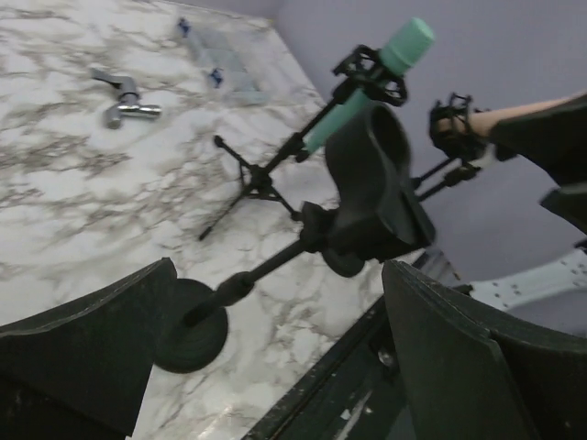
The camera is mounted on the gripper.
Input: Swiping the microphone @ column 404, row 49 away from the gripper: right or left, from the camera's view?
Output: right
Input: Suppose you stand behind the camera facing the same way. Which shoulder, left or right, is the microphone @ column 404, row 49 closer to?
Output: right
